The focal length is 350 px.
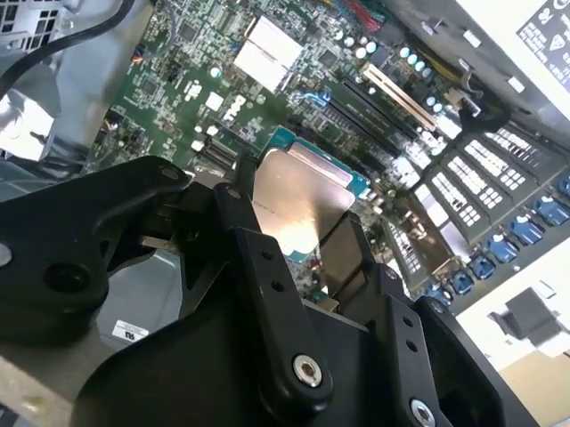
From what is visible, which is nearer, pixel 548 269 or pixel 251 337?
pixel 251 337

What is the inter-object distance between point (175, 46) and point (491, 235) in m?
0.29

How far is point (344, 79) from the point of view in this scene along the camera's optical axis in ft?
1.00

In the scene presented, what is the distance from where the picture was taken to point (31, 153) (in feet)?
0.84

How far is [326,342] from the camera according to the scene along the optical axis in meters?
0.08

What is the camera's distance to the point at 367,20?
0.22 meters

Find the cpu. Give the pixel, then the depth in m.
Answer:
(301, 197), 0.151 m

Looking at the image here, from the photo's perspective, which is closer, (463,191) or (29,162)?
(463,191)

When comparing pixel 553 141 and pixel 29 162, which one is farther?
pixel 29 162

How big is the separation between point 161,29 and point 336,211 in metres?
0.24

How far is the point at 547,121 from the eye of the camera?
21.9 cm

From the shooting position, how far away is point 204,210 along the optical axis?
0.370 ft

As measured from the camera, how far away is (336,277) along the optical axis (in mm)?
136

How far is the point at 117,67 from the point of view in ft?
1.03

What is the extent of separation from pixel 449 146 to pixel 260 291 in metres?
0.32

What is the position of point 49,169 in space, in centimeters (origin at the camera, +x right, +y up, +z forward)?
(-24.8, 4.6, 36.8)

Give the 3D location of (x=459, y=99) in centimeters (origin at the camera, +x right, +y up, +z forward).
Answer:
(14.9, 9.7, 29.8)

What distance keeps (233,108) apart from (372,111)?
127mm
